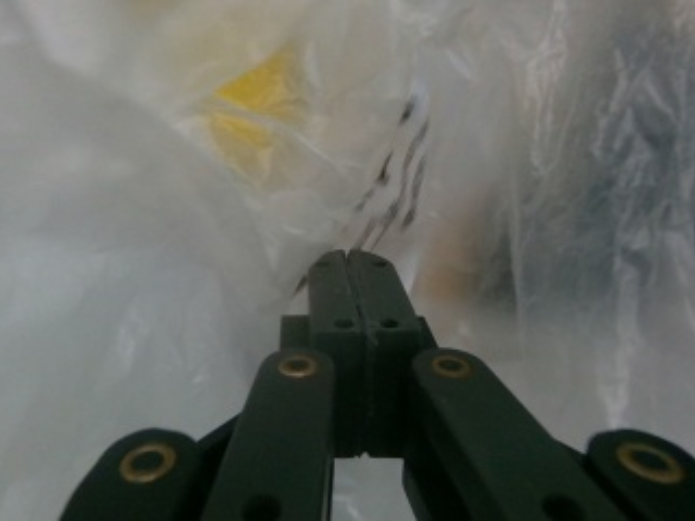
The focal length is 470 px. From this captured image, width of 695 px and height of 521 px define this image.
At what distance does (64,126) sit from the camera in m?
0.17

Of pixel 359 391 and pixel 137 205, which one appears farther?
pixel 137 205

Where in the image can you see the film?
(170, 359)

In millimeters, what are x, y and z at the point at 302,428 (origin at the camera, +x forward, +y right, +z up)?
(60, -6, -21)

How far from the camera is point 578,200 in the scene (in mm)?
187

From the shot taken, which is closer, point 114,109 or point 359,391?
point 359,391

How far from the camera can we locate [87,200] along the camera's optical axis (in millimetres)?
168

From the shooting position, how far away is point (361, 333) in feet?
0.27

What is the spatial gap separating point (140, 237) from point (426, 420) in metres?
0.14

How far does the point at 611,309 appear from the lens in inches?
7.18

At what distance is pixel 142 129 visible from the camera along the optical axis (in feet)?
0.56

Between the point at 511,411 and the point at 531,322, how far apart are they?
0.12 m

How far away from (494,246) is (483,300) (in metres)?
0.02

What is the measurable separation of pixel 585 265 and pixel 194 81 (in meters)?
0.16

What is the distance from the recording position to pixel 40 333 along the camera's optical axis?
155 mm

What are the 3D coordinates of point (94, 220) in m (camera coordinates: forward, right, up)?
(0.167, -0.094, 0.015)

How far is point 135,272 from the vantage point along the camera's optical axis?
166 mm
